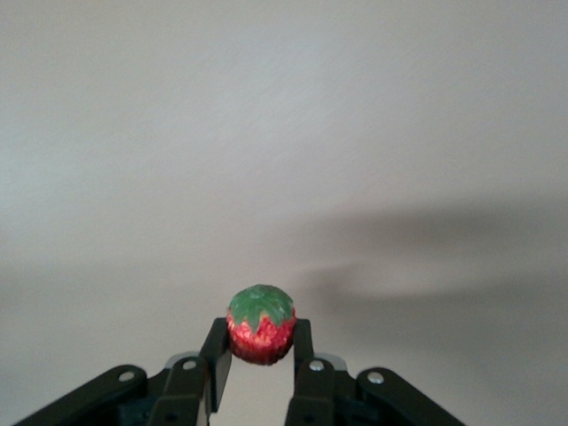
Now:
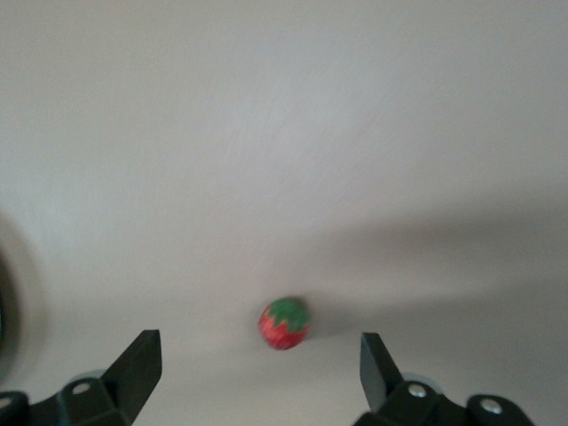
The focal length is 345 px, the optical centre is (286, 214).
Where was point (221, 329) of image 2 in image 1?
[156, 328]
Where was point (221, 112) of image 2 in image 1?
[170, 127]
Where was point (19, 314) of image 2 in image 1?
out of view
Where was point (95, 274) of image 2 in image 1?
[38, 265]
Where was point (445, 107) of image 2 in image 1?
[372, 152]
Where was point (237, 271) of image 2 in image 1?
[175, 276]
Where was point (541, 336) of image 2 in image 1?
[431, 358]
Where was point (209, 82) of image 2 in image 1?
[161, 96]
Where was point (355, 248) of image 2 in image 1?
[282, 268]
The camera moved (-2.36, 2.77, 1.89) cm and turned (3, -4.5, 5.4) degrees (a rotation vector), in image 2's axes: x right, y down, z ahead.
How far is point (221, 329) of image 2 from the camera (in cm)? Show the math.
Match in image 1: (156, 328)
Lens distortion: small
Without the rotation = (156, 328) rotated by (-3, 4.5, -5.4) degrees = (196, 356)
Disparity in y = 356 − 329 = 27 px
Pixels from centre = 356 − 214 = 142 px
Depth = (focal length × move down − pixels from centre × move ahead) / disparity = (345 × 2.77 − 142 × 1.89) / 27 = (955.65 − 268.38) / 27 = 687.27 / 27 = 25.5 cm
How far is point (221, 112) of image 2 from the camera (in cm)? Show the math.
Match in image 1: (170, 127)
Lens distortion: small
Without the rotation = (170, 127) rotated by (-3, 4.5, -5.4) degrees = (194, 157)
Disparity in y = 157 − 112 = 45 px
Pixels from centre = 157 − 214 = -57 px
Depth = (focal length × move down − pixels from centre × move ahead) / disparity = (345 × 2.77 − (-57) × 1.89) / 45 = (955.65 − (-107.73)) / 45 = 1063.38 / 45 = 23.6 cm
